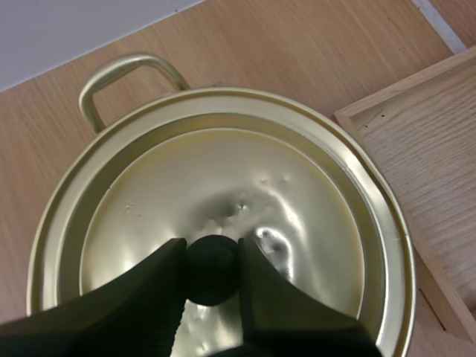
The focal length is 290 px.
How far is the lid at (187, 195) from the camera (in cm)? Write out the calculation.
Physical size ≈ 16.0 cm
Opposite edges: (62, 180), (404, 221)
Apparent size = √((404 - 62)² + (221 - 180)²) = 344 px
Depth = focal length × physical size / apparent size = 290 × 16.0 / 344 = 13.5 cm
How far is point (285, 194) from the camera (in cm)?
13.7
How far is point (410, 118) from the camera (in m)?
0.210
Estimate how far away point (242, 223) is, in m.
0.136
